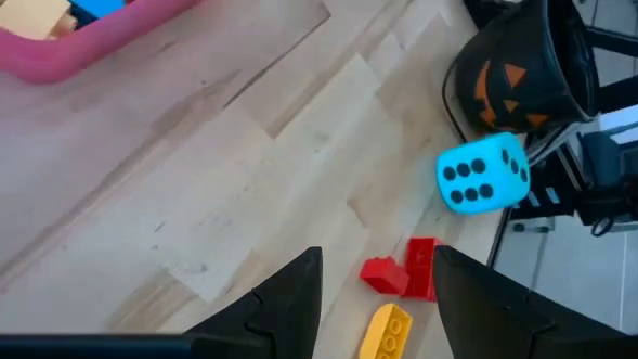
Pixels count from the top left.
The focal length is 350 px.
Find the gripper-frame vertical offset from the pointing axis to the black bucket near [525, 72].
5.5 cm up
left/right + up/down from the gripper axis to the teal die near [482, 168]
13.4 cm right, 4.5 cm down
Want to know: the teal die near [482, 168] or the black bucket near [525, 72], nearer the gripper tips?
the teal die
